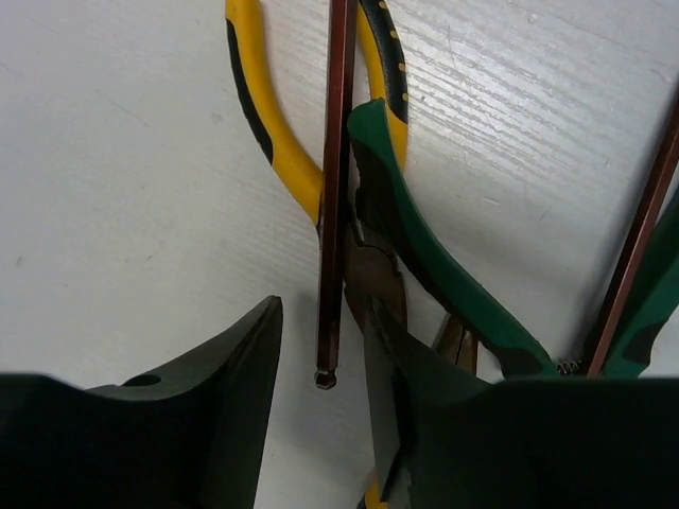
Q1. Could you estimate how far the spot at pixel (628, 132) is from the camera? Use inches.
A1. about 5.3 in

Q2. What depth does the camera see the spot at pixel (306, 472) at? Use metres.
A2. about 0.190 m

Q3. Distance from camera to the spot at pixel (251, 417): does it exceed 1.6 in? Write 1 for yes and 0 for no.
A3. 1

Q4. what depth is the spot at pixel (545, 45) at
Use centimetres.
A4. about 13.4 cm

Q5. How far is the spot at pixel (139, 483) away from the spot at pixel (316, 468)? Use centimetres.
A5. about 15.2 cm

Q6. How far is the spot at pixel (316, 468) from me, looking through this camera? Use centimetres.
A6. about 18.8 cm

